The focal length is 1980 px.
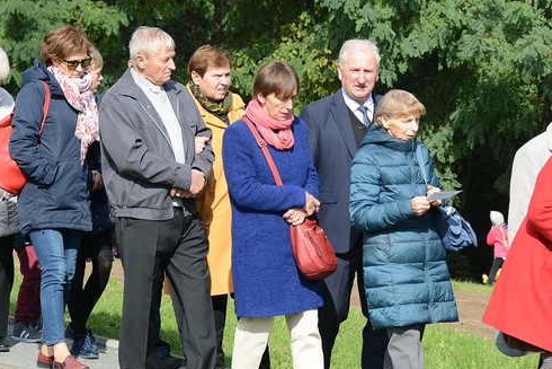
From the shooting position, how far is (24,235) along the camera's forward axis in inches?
539

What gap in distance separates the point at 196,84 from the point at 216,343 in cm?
168

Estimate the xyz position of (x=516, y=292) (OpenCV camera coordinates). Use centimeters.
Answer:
(114, 51, 938)

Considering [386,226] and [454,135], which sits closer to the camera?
[386,226]

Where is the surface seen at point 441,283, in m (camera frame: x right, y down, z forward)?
(0.87, 0.52, 10.48)

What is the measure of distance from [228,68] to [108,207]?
60.8 inches

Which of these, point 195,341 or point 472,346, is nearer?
point 195,341

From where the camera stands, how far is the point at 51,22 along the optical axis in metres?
34.8

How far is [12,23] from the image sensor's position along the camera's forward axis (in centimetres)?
3480

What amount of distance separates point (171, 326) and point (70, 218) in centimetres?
493

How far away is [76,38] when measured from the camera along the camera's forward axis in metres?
12.4

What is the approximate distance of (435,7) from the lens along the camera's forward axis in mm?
33363

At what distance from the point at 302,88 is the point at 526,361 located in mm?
19938

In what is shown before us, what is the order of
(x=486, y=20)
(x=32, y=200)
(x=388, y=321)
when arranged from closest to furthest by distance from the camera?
(x=388, y=321) < (x=32, y=200) < (x=486, y=20)

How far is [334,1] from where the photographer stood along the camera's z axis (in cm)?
3345

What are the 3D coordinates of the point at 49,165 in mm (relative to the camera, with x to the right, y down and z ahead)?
(-1399, -118, 12183)

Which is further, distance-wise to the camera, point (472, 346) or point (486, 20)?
point (486, 20)

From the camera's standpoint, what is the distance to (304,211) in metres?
10.8

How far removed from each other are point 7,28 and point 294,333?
24.6 meters

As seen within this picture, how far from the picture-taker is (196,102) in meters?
12.4

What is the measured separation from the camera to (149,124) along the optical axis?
37.2ft

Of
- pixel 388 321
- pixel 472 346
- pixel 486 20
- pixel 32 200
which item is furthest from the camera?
pixel 486 20

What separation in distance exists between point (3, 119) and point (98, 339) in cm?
239
